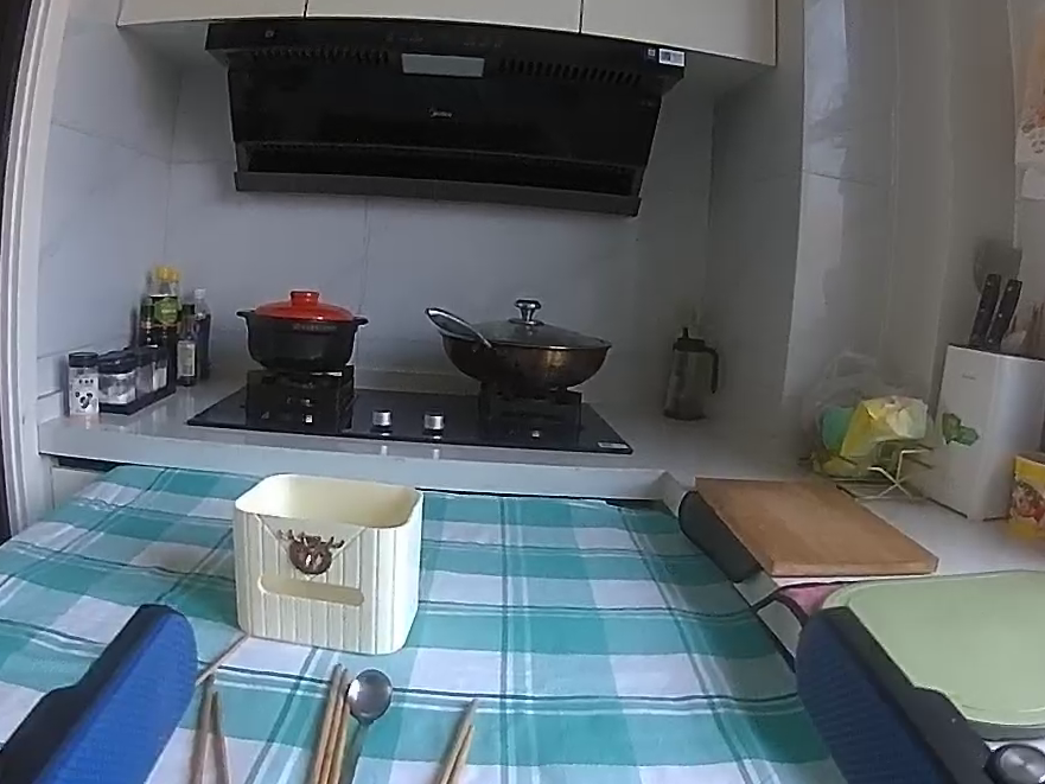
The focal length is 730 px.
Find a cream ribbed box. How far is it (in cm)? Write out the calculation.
Pixel: (325, 554)
Opposite edges: (235, 554), (419, 572)
Apparent size = sqrt((419 - 235)^2 + (572 - 554)^2) = 185 px
Real size: about 16.8 cm
Distance = focal length * real size / apparent size = 730 * 16.8 / 185 = 66.3 cm
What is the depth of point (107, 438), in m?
1.07
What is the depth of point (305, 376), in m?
1.34
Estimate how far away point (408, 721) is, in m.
0.53
